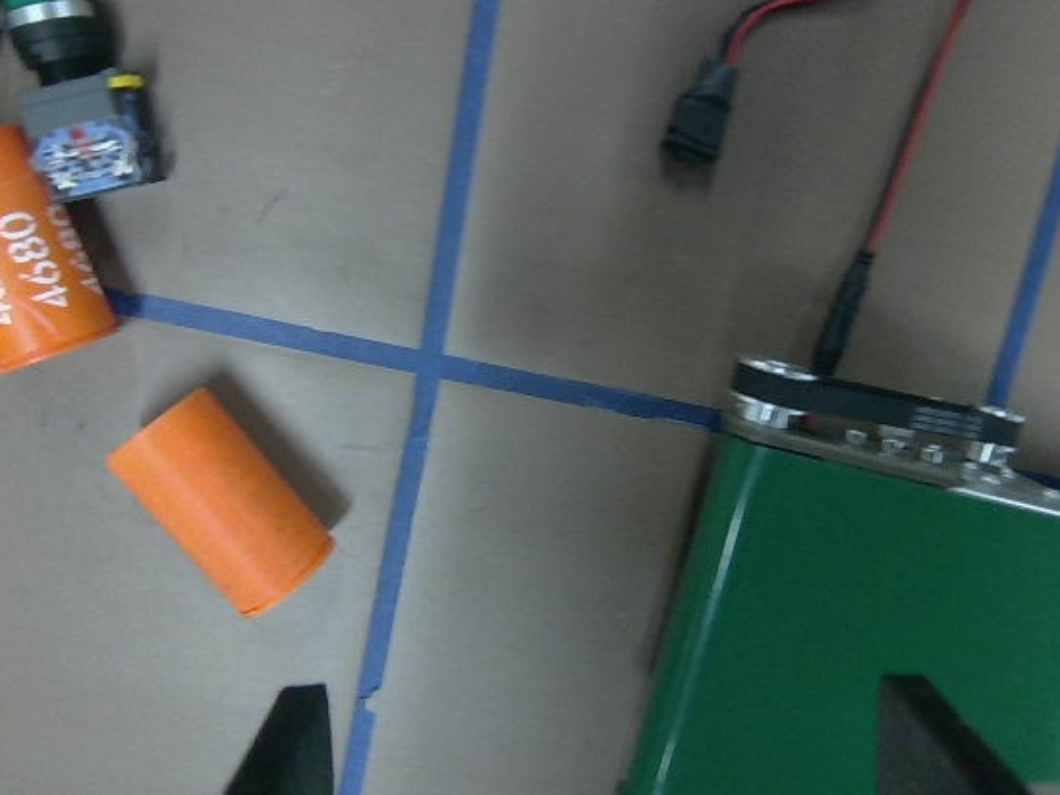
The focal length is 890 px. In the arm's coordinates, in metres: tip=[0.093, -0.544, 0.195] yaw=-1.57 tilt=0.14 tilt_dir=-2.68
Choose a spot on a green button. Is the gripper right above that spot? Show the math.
Green button: pixel (45, 10)
Going straight down, the gripper lands at: (524, 404)
Gap right in the picture: about -0.165 m
Gap up in the picture: about 0.149 m
Picture right, in the arm's axes = (cos(yaw), sin(yaw)) = (cos(-1.57), sin(-1.57)) = (0.001, -1.000)
Picture up, in the arm's axes = (-sin(yaw), cos(yaw)) = (1.000, 0.001)
Move = gap right * picture right + gap up * picture up = -0.165 * (0.001, -1.000) + 0.149 * (1.000, 0.001) = (0.149, 0.165) m
Target = tip + move = (0.093, -0.544) + (0.149, 0.165) = (0.242, -0.379) m
Distance to move = sqrt(0.149^2 + 0.165^2) = 0.222 m
Lined up (within 0.02 m)? 0.222 >= 0.02, so no
